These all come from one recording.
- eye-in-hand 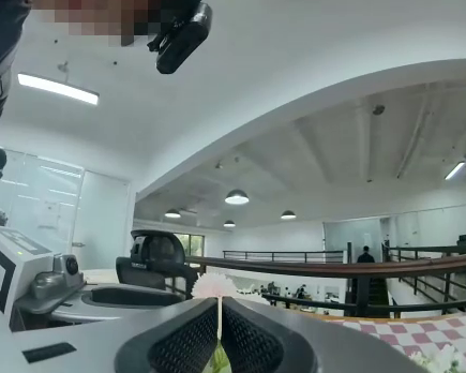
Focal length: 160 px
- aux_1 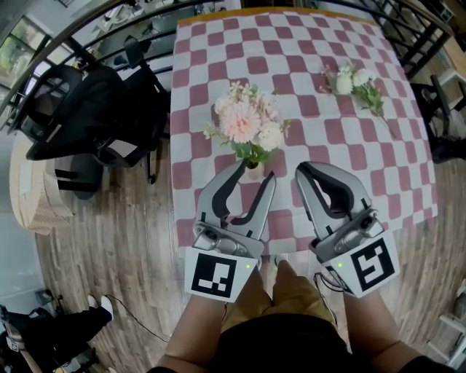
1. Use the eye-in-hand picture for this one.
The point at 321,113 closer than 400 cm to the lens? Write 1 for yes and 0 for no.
1
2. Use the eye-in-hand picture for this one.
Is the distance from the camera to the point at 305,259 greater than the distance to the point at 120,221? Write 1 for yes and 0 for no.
1
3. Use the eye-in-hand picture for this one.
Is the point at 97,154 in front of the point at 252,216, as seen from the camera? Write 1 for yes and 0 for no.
1
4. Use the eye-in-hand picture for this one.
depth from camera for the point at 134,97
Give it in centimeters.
268 cm
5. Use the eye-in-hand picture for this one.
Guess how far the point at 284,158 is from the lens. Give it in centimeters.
459 cm
